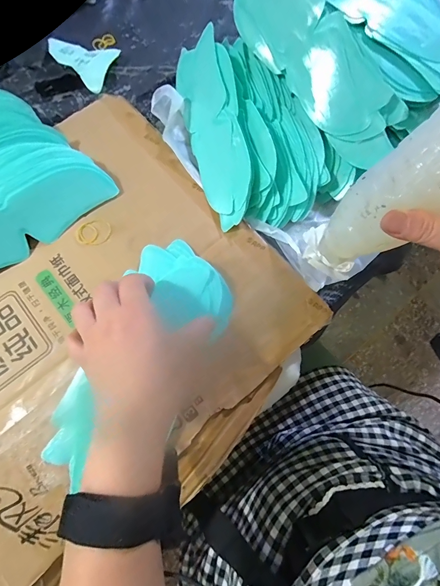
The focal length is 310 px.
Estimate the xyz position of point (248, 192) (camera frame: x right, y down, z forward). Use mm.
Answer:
(31, -109, 336)

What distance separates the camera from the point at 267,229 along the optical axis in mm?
354

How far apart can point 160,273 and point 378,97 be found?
29.7 cm

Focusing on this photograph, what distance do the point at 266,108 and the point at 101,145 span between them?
211mm

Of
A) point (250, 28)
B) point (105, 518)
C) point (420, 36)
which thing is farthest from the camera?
point (250, 28)

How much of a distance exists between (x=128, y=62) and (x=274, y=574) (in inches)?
25.59

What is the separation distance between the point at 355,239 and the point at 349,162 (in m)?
0.139

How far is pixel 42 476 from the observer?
289mm

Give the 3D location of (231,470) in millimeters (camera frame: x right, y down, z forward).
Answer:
(17, 250, 429)

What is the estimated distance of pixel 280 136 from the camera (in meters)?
0.355

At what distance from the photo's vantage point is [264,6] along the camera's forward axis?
35.0 cm

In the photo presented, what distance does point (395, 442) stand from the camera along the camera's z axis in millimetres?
392

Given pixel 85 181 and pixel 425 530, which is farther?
pixel 85 181

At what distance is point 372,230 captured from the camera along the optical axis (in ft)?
0.785

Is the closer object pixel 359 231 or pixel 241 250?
pixel 359 231

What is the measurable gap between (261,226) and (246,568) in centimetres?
35.6

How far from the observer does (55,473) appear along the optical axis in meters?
0.292

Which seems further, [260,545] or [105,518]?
[260,545]

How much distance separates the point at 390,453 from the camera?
0.370 m

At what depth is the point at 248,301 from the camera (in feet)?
1.110

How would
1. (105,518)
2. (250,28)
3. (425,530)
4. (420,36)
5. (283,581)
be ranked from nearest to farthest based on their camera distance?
1. (105,518)
2. (425,530)
3. (283,581)
4. (420,36)
5. (250,28)

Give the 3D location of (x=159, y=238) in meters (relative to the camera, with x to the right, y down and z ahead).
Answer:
(-0.071, -0.063, 0.362)

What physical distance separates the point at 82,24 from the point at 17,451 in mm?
583
